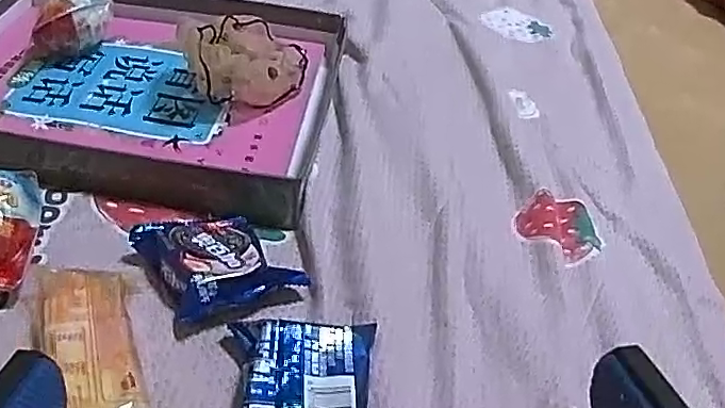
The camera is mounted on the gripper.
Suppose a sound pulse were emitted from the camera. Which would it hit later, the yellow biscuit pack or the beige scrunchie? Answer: the beige scrunchie
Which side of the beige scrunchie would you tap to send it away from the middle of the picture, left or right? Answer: right
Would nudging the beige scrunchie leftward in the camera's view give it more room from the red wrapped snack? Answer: no
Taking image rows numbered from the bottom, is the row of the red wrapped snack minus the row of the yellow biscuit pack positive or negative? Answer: positive
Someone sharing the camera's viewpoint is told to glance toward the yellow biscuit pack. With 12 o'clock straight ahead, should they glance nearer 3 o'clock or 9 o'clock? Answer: 9 o'clock
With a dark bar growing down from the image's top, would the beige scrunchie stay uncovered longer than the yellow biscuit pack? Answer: no
